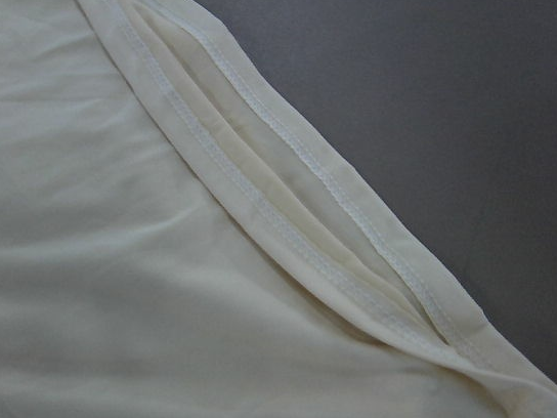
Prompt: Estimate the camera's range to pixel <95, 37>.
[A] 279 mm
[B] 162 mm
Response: A

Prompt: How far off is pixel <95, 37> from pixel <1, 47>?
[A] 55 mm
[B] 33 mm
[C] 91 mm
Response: A

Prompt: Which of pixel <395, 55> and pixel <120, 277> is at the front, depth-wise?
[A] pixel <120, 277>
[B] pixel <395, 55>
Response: A

